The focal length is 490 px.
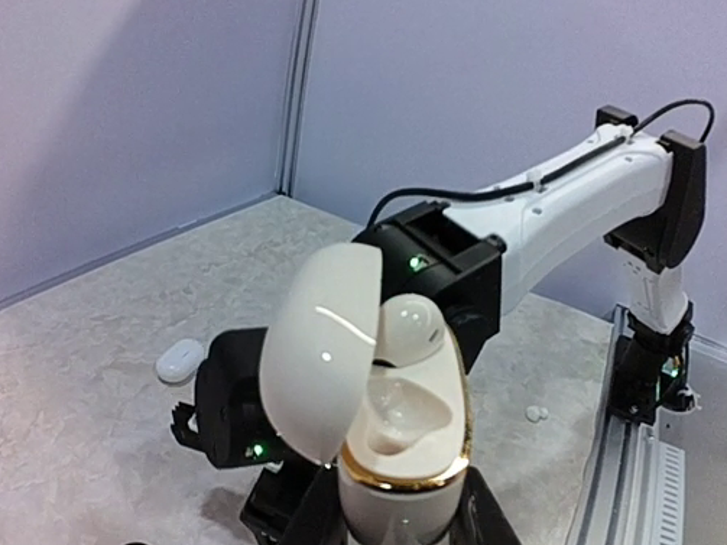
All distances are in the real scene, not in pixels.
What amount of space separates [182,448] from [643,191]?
45.6cm

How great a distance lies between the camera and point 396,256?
245 mm

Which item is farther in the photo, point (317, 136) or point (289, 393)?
point (317, 136)

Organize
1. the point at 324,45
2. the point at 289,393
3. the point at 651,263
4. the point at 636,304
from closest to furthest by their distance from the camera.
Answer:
the point at 289,393 < the point at 651,263 < the point at 636,304 < the point at 324,45

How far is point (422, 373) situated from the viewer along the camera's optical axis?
7.3 centimetres

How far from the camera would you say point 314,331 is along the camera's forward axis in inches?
2.88

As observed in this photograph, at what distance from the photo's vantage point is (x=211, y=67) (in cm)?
76.7

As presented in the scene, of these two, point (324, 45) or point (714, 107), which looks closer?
point (714, 107)

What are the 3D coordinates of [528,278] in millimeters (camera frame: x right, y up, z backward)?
(92, -4, -265)

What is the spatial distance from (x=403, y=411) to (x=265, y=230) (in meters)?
0.826

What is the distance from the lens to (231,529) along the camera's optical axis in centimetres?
37.4

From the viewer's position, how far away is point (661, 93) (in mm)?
641

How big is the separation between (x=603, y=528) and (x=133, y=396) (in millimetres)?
503

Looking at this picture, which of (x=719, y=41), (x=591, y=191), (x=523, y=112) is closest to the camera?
(x=591, y=191)

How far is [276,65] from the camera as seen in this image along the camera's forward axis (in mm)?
912

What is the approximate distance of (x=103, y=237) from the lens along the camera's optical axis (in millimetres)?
710

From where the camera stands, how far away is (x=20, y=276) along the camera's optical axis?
59.1 centimetres

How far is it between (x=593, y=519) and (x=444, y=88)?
2.357 feet

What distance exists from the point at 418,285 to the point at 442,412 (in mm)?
158

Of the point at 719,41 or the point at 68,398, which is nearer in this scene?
the point at 68,398

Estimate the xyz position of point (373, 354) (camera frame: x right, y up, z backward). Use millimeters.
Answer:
(2, -13, -76)

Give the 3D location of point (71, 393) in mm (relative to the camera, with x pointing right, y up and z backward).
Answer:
(-317, -136, -463)

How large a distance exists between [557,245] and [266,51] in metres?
0.781
